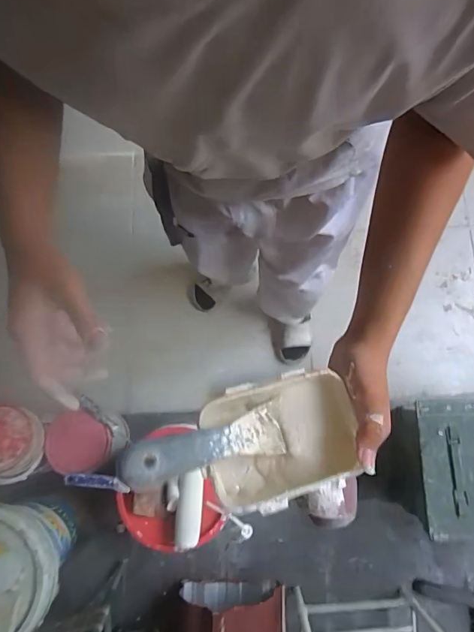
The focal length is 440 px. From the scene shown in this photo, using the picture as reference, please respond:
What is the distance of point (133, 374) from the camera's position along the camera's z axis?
1.422 metres

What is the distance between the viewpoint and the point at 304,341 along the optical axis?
55.14 inches

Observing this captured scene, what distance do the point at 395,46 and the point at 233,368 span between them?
1216 mm

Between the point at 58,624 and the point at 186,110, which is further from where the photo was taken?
the point at 58,624

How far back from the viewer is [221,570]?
4.305ft

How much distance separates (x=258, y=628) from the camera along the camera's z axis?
1142 mm

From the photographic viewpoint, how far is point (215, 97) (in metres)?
0.293

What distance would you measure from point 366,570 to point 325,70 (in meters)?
1.417

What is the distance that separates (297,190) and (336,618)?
1252 millimetres

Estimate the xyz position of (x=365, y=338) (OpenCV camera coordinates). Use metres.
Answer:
(0.121, 0.022, 0.410)

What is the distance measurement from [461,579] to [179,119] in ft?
4.876

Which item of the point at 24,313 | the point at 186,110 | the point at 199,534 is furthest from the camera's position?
the point at 199,534

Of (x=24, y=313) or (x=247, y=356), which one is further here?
(x=247, y=356)

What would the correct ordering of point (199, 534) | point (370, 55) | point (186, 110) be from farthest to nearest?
point (199, 534) > point (186, 110) > point (370, 55)

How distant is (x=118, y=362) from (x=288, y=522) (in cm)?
71.8

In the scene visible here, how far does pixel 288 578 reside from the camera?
1.280 meters

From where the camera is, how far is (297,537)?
1311 millimetres

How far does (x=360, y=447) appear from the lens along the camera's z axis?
1.215 feet

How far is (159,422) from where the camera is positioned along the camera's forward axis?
1.349m

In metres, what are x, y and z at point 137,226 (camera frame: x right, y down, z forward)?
(-0.333, -0.303, 1.504)

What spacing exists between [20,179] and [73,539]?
1078 mm

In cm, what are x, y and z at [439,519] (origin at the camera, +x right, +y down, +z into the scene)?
(45.5, 45.7, 97.2)

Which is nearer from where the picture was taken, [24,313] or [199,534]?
[24,313]
